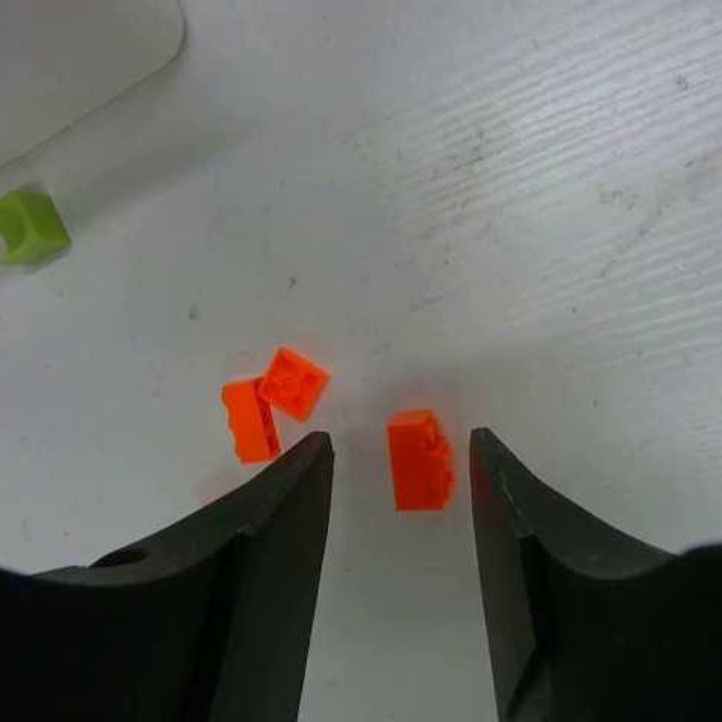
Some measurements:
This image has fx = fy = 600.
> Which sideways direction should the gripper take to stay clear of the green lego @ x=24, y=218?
Right
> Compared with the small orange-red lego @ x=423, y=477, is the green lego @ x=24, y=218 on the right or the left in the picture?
Left
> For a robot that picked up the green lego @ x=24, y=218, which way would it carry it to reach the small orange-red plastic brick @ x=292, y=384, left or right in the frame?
Right
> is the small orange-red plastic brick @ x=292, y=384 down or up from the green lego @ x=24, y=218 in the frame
Down
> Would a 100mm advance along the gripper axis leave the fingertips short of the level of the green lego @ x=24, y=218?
No
